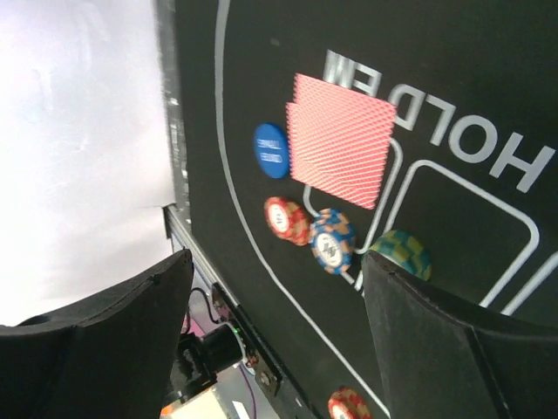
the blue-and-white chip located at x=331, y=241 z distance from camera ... 25.7 centimeters.
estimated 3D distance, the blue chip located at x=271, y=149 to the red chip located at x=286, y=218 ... 6.2 centimeters.
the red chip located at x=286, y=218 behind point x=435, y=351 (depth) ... 22.4 centimeters.
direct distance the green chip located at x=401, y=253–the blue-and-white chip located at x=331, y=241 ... 6.4 centimeters.
